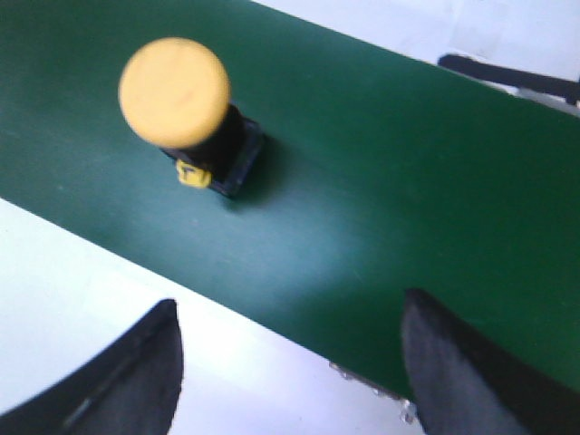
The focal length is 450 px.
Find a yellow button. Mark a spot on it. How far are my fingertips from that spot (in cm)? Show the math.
Where the fingertips would meet: at (298, 329), depth ≈ 11.7 cm
Yellow button: at (174, 85), depth ≈ 13.6 cm
Ahead = object depth - fingertip depth = 13.6 - 11.7 = 1.9 cm
Right of the fingertips ≈ -3.7 cm
Down from the fingertips ≈ -6.9 cm
Straight-line distance = √(ahead² + right² + down²) = √(1.9² + (-3.7)² + (-6.9)²) = 8.1 cm
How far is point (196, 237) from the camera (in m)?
0.218
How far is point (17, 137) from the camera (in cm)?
23.6
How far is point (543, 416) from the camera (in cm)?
6.2
